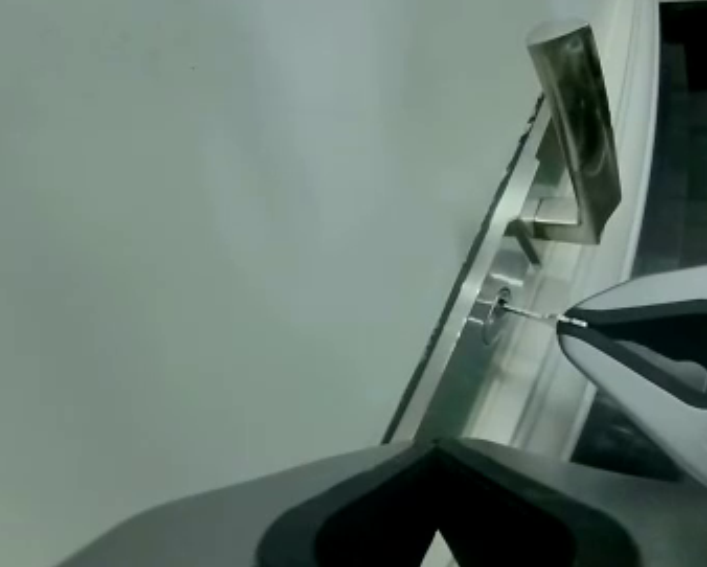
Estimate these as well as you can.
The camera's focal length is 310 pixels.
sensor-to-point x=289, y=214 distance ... 110 mm.
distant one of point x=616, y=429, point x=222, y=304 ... Point x=616, y=429.
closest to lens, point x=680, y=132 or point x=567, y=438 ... Point x=567, y=438.
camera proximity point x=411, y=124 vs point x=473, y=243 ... Point x=411, y=124.
